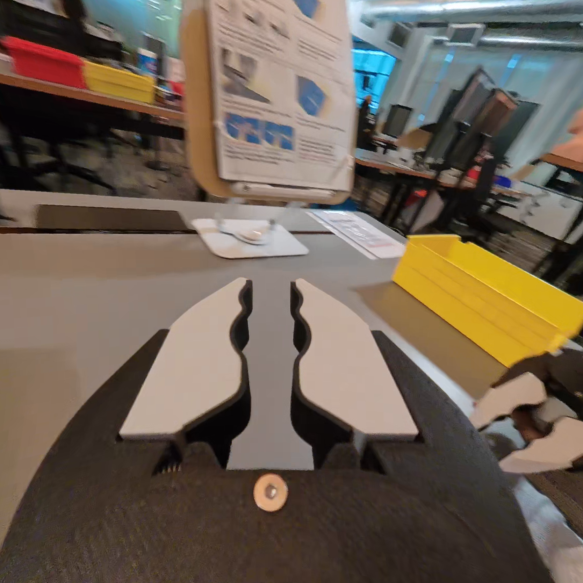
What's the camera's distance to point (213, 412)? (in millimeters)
The distance from the camera to point (213, 412) is 66mm.
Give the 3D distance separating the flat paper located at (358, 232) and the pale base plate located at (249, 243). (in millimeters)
The Euclidean distance from the flat paper located at (358, 232) to the pale base plate located at (249, 243) measures 403mm.
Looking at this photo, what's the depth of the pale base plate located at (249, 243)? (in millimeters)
The pale base plate located at (249, 243) lies at roughly 597mm from the camera.
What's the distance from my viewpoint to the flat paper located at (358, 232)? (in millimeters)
In this image, the depth of the flat paper located at (358, 232) is roughly 868mm.
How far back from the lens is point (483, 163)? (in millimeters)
Point (483, 163) appears at a camera distance of 3173mm.
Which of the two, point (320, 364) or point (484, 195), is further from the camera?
Of point (320, 364) and point (484, 195), the camera is farther from point (484, 195).
